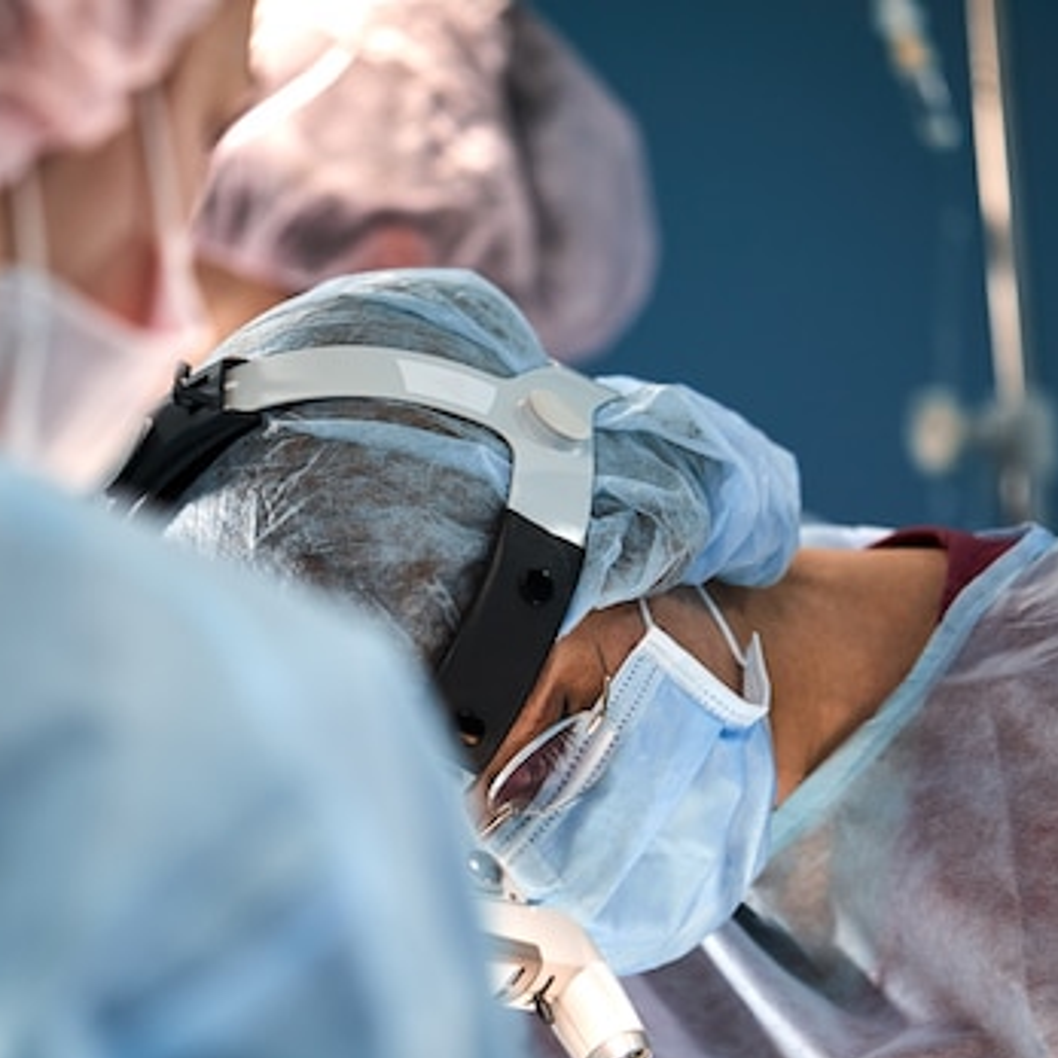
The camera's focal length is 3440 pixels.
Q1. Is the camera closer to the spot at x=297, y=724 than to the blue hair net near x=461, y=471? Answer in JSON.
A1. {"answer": true}

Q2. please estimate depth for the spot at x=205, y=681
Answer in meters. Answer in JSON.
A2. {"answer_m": 0.830}

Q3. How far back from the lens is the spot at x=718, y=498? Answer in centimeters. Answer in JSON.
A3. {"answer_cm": 154.5}

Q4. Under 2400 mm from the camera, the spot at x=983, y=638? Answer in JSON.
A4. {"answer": true}

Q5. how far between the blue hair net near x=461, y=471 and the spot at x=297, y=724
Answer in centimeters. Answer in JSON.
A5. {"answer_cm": 63.3}

